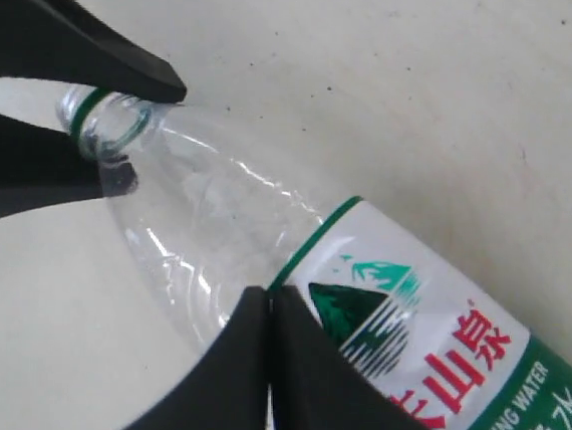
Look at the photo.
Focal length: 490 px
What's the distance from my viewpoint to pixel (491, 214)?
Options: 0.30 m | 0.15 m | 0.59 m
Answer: 0.15 m
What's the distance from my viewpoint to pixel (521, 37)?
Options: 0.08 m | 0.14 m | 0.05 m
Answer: 0.14 m
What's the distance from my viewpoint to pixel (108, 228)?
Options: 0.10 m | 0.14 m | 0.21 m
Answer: 0.21 m
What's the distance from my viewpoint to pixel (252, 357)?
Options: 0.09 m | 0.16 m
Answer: 0.09 m
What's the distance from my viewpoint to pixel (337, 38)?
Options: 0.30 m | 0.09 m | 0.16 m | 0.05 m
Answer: 0.16 m
